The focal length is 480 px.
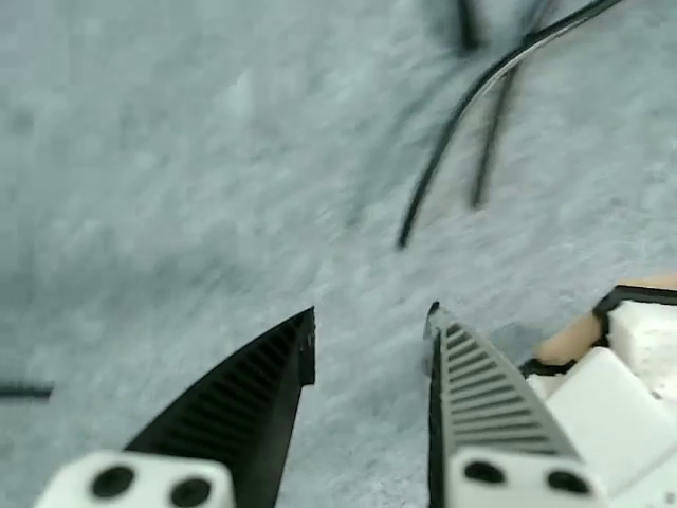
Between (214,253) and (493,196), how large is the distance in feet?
0.340

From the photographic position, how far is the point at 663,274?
21.2 cm

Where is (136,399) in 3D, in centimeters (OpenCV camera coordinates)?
(-8.3, 6.0, 19.7)

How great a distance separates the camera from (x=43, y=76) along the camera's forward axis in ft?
0.429

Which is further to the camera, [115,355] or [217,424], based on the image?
[115,355]

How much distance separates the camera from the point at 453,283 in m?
0.194

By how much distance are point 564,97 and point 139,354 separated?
18.0 centimetres

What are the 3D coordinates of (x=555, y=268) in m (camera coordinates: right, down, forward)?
(0.090, 0.006, 0.199)

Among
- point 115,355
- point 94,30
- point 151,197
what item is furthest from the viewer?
point 115,355

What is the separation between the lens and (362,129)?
155 mm

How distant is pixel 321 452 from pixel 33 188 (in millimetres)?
169

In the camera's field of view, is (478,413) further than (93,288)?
No

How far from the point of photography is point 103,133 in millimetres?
141

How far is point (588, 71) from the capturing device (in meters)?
0.158

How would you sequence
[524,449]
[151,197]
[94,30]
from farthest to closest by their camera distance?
1. [151,197]
2. [94,30]
3. [524,449]

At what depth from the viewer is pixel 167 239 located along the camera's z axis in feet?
0.533

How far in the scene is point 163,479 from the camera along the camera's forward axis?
0.071m

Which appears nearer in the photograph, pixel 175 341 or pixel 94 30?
pixel 94 30

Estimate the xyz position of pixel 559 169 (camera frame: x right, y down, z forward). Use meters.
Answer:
(0.081, -0.031, 0.176)

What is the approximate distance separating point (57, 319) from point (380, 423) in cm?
14.7

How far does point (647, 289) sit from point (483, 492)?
0.617ft

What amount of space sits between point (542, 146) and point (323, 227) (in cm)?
8.3

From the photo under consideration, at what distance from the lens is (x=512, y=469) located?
0.073 meters
